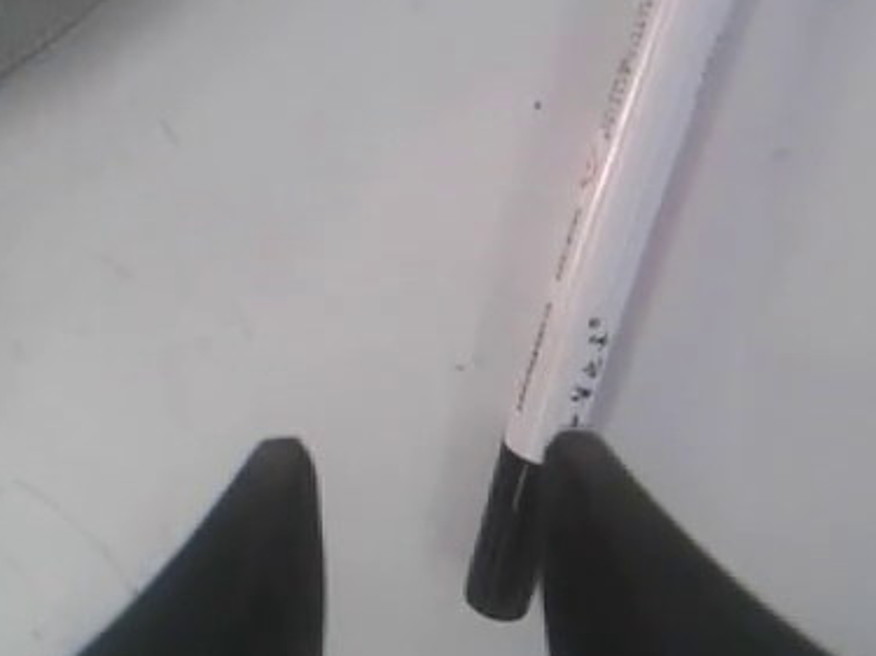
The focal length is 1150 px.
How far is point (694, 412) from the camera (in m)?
0.22
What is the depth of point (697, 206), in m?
0.21
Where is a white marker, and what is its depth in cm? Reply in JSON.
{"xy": [622, 183], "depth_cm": 21.3}
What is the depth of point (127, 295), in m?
0.24
